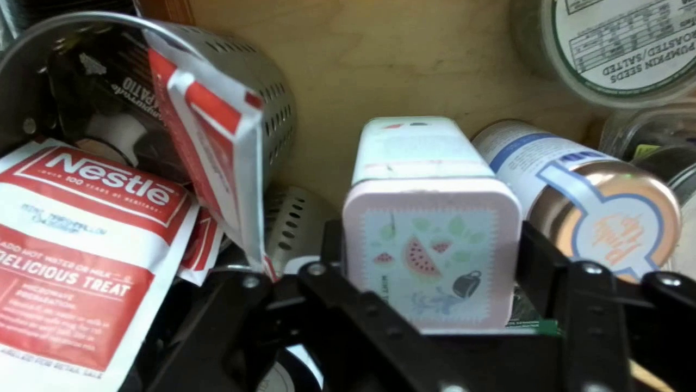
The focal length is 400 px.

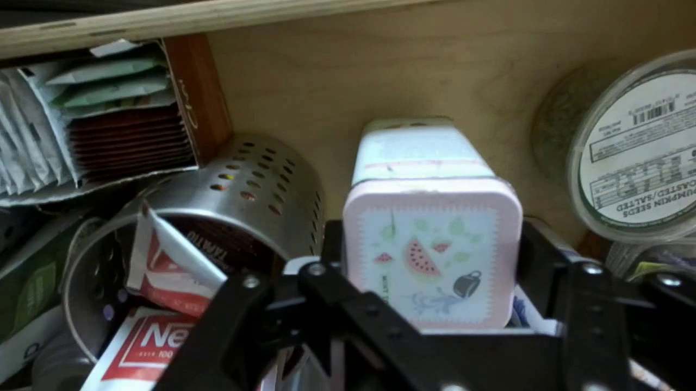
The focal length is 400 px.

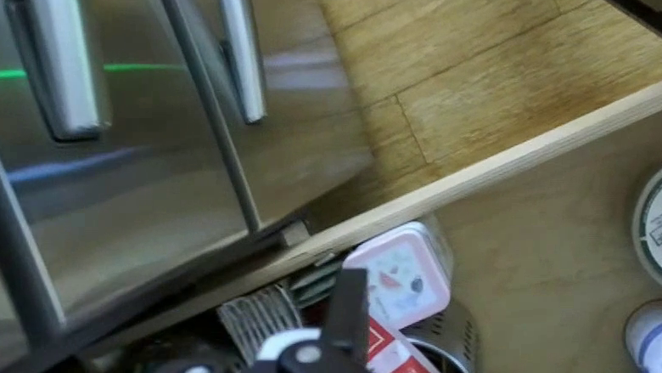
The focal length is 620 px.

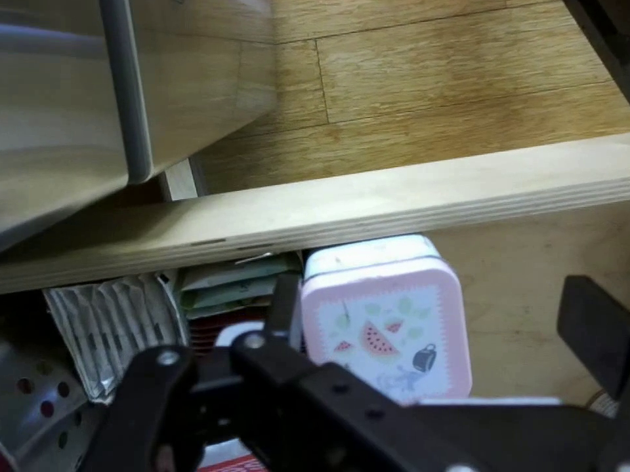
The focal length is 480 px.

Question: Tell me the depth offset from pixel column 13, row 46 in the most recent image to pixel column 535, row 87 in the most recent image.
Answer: by 25.0 inches

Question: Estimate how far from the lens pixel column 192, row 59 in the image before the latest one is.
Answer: Looks like 19.9 inches.

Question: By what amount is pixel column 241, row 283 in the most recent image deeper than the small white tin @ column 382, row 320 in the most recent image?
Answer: 2.2 inches farther.

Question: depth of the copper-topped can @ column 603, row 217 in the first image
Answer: Around 7.1 inches.

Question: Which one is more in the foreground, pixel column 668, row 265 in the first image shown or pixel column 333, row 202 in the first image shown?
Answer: Pixel column 668, row 265 in the first image shown is the nearer one.

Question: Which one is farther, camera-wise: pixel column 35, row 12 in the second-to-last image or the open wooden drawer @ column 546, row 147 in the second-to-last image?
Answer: The more distant is the open wooden drawer @ column 546, row 147 in the second-to-last image.

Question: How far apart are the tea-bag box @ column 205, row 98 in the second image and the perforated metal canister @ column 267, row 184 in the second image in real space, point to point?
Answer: 2.7 inches

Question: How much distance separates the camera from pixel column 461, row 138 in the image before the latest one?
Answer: Pixel column 461, row 138 in the image before the latest one sits about 41.8 inches away.

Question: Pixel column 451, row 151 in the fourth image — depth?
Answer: The camera is 31.8 inches from pixel column 451, row 151 in the fourth image.

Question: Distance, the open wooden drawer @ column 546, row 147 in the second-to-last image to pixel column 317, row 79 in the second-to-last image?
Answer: It comes to 19.0 inches.

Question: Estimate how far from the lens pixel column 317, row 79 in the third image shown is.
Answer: Depth: 34.9 inches.

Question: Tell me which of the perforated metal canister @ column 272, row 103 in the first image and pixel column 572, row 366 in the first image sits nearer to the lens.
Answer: Should be pixel column 572, row 366 in the first image.

